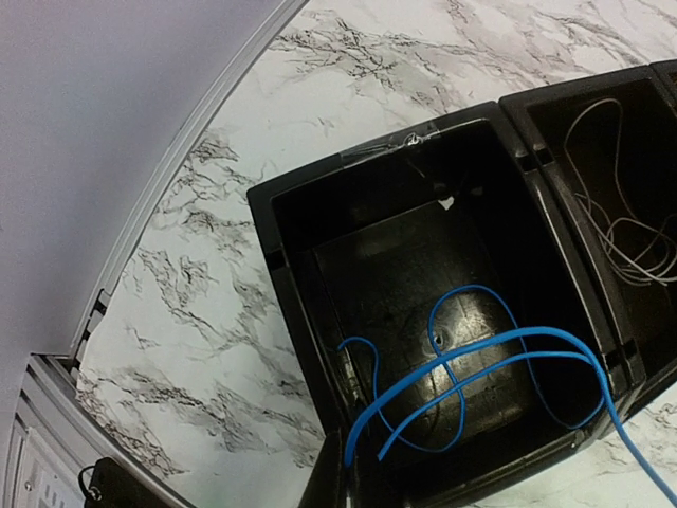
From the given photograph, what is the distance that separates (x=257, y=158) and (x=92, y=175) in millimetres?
146

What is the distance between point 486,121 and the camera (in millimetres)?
140

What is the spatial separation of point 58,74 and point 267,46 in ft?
0.57

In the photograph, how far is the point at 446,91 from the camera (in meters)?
0.23

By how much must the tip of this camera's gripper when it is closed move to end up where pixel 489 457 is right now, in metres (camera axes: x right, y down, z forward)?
(0.072, 0.046, 0.059)

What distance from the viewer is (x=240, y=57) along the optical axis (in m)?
0.28

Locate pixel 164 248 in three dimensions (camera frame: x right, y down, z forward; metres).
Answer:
(-0.129, -0.009, 0.234)

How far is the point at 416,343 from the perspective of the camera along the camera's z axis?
0.641ft

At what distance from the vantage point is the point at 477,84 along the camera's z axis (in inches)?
9.12

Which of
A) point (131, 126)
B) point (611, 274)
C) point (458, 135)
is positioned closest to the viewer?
point (611, 274)

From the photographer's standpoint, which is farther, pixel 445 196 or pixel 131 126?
pixel 131 126

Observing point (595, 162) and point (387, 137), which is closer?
point (387, 137)

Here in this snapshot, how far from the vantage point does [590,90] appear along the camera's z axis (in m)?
0.14

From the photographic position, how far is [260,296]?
21.7 cm

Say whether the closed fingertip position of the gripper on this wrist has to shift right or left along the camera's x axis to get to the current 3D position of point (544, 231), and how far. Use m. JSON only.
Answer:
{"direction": "right", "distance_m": 0.080}

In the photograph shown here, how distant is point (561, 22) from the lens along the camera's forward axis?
0.24m

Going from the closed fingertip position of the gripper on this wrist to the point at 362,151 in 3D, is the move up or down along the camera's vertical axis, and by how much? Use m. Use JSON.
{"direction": "up", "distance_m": 0.098}

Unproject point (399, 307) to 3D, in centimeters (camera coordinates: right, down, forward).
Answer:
(3.1, 2.6, 20.1)

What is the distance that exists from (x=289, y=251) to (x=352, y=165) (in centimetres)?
4.3

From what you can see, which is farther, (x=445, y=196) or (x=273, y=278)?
(x=445, y=196)

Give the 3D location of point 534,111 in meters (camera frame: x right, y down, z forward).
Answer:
(0.089, -0.070, 0.142)

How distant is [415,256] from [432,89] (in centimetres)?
12.7

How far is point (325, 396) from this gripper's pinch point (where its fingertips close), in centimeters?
3.2

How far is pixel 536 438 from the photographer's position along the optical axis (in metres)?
0.15

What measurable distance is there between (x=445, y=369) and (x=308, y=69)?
0.773ft

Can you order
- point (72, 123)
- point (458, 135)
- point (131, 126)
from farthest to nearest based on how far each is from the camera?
point (131, 126), point (72, 123), point (458, 135)

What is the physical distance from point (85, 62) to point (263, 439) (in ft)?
0.94
